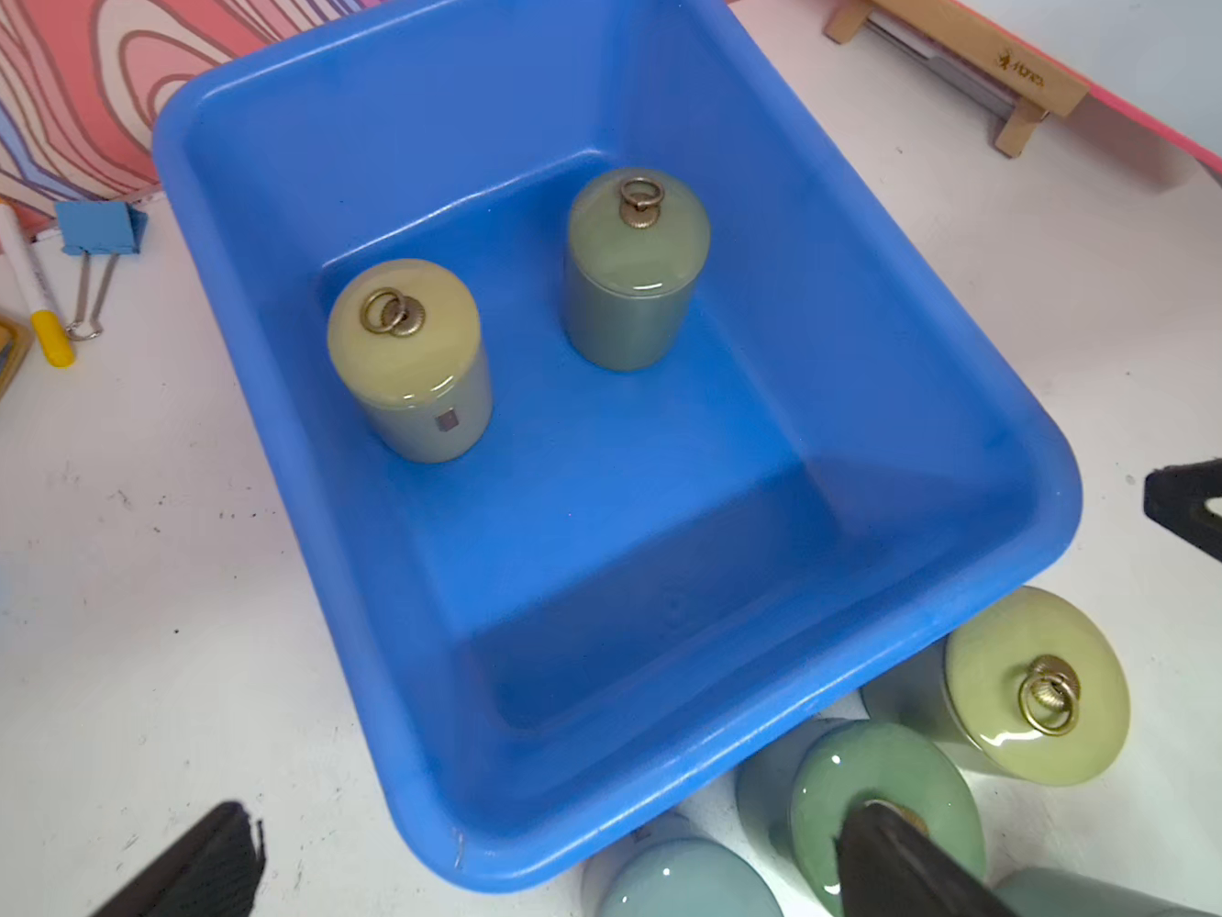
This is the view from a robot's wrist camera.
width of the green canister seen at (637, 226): 7.3 cm
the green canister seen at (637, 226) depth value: 33.1 cm
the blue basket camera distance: 37.9 cm
